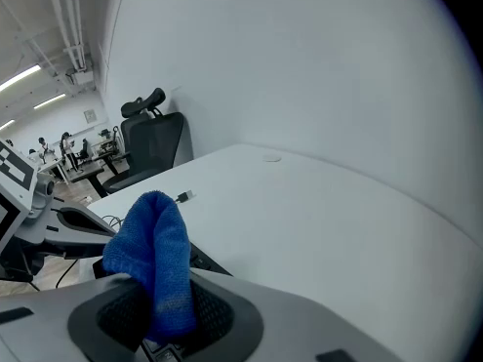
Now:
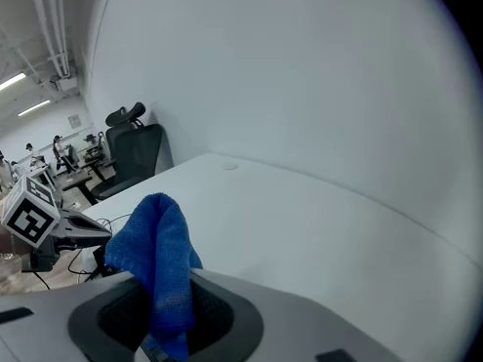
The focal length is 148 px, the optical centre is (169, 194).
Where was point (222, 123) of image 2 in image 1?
[259, 108]
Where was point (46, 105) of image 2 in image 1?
[62, 99]
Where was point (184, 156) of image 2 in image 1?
[208, 147]
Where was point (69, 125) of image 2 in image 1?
[85, 119]
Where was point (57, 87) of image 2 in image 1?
[73, 81]
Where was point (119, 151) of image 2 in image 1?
[134, 143]
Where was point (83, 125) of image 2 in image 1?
[98, 120]
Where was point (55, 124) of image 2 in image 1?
[70, 118]
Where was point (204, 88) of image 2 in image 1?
[237, 67]
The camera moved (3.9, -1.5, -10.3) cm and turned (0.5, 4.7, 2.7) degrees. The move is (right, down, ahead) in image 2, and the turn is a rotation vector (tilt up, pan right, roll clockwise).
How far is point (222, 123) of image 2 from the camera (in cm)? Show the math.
Match in image 1: (259, 108)
Lens distortion: too large to triangulate
Estimated depth ≈ 53.6 cm
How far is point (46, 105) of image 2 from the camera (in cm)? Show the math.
Match in image 1: (62, 99)
Lens distortion: too large to triangulate
Estimated depth ≈ 354.4 cm
